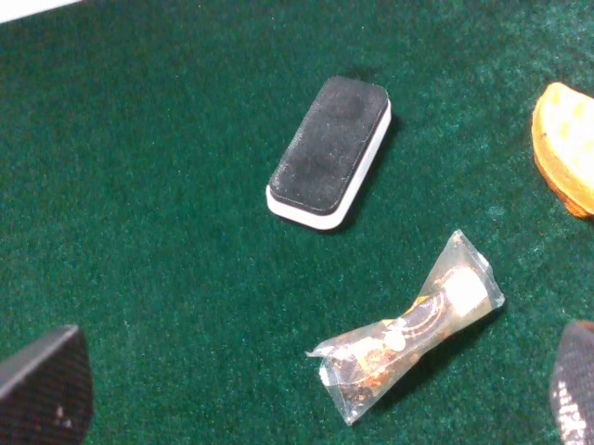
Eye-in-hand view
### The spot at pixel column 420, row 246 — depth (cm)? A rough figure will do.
Around 40 centimeters.

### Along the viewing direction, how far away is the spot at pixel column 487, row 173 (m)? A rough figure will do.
Around 0.43 meters.

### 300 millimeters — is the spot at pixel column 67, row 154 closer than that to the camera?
No.

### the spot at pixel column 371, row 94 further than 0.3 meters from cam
Yes.

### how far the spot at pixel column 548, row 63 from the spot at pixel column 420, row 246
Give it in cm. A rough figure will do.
Around 22 centimeters.

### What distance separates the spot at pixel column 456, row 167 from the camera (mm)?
Around 437 millimeters.

